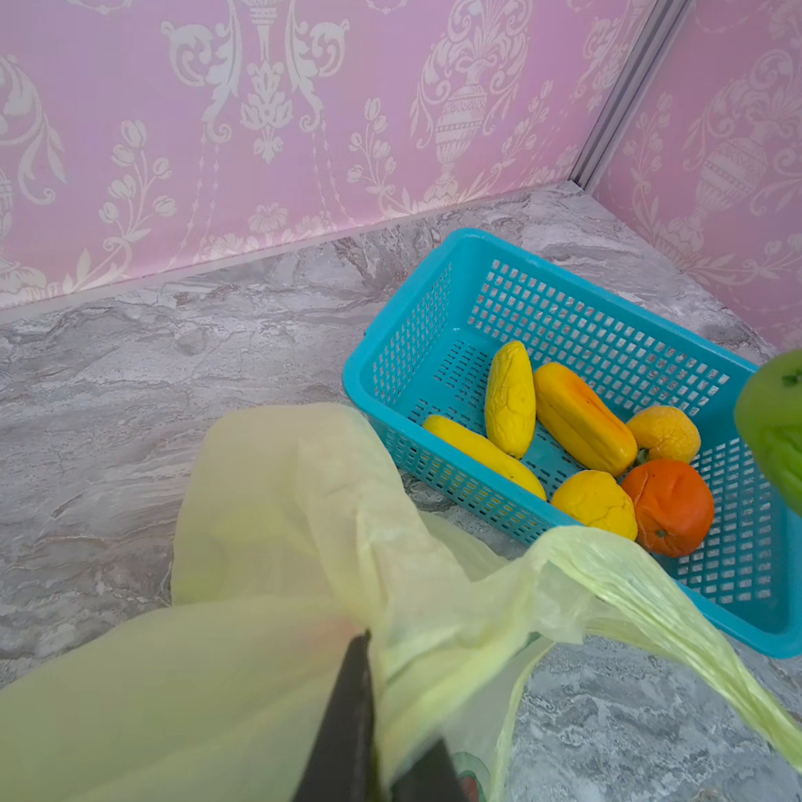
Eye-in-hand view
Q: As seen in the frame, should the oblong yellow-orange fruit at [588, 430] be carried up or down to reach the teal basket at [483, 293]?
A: up
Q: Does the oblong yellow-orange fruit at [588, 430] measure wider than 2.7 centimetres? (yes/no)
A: yes
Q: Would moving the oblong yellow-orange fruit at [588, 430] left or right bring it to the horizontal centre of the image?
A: left
